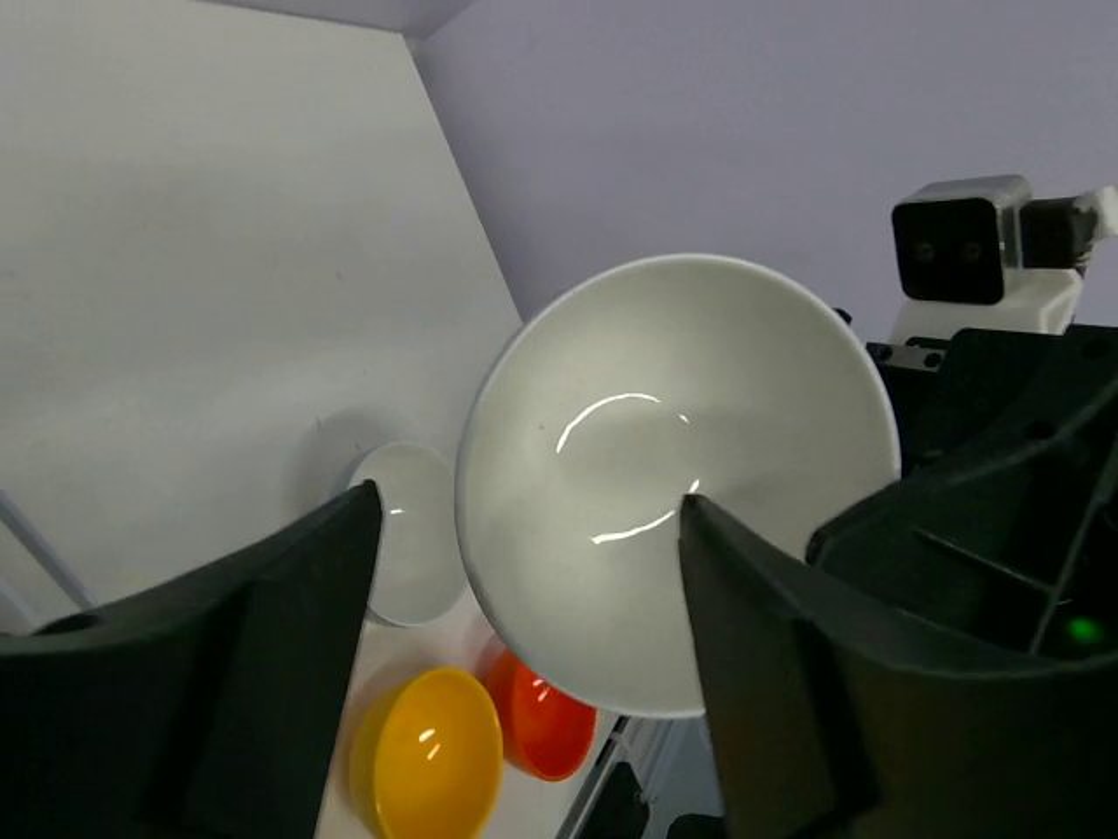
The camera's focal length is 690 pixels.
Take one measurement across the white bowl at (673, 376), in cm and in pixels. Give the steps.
Physical span ≈ 11.7 cm
Edge pixels: (509, 644), (804, 289)
Span in the image = √((804 − 509)² + (644 − 289)²) = 462 px
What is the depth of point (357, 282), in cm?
53.0
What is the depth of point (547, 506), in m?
0.194
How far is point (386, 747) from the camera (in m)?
0.429
